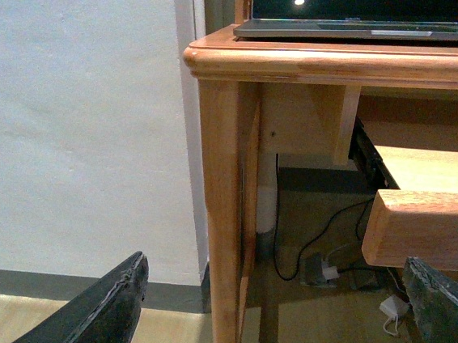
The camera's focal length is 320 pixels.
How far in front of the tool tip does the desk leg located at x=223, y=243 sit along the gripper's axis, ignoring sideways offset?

Looks like 23.7 centimeters.

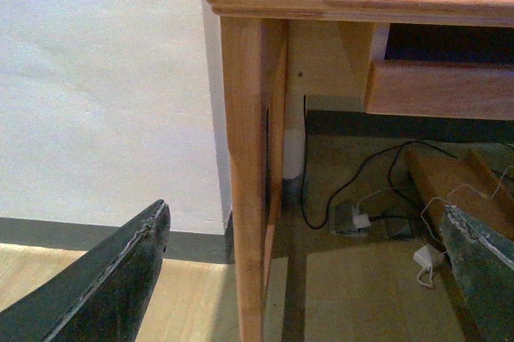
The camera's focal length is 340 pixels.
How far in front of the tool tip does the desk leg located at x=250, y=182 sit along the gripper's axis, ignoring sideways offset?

Looks like 23.9 centimeters.

